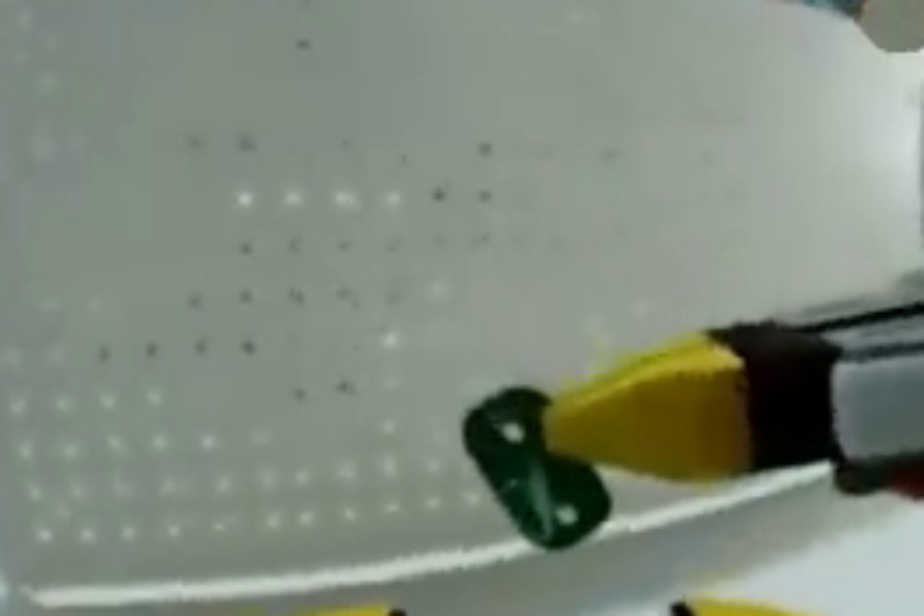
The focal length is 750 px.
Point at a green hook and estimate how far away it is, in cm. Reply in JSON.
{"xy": [526, 467], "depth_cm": 16.8}
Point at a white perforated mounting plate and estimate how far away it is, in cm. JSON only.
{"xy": [344, 278], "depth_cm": 38.1}
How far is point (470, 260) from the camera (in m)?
0.410
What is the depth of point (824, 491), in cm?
55.5
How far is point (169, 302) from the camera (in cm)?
34.3
